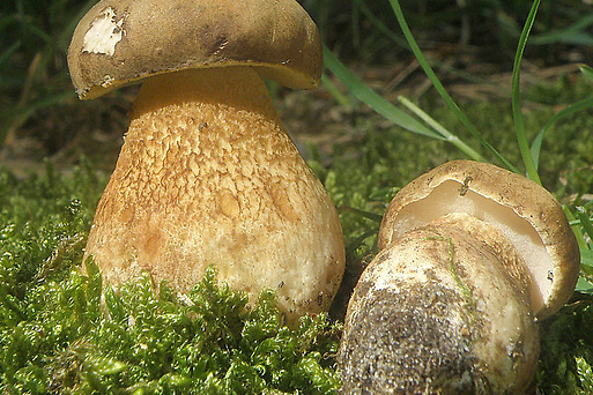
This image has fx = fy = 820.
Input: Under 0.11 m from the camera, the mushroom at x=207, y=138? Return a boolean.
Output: false
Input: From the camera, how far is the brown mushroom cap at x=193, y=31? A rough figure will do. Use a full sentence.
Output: The distance between the camera and the brown mushroom cap at x=193, y=31 comes out to 0.22 m.
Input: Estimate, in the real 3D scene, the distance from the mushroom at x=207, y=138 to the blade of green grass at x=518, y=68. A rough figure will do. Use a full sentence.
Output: The mushroom at x=207, y=138 and the blade of green grass at x=518, y=68 are 0.10 m apart.
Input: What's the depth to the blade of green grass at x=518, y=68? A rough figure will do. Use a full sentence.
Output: The z-distance from the camera to the blade of green grass at x=518, y=68 is 0.25 m.
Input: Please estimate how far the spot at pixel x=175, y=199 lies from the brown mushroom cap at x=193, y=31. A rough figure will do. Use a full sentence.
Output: The spot at pixel x=175, y=199 and the brown mushroom cap at x=193, y=31 sit about 0.05 m from each other.
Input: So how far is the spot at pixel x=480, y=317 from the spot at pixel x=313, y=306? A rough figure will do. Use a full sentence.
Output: The distance of the spot at pixel x=480, y=317 from the spot at pixel x=313, y=306 is about 0.05 m.
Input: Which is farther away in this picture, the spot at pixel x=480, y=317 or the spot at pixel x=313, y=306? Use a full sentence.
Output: Of the pair the spot at pixel x=480, y=317 and the spot at pixel x=313, y=306, the one farther out is the spot at pixel x=313, y=306.
